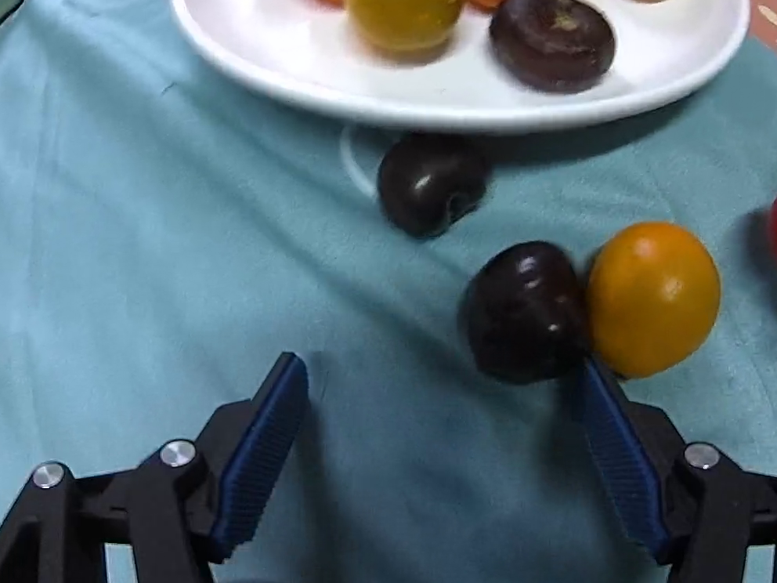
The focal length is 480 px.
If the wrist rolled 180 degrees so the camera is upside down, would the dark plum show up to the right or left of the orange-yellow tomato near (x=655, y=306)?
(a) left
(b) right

b

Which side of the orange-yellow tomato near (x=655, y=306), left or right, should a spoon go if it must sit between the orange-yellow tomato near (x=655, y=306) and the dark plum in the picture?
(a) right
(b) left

b

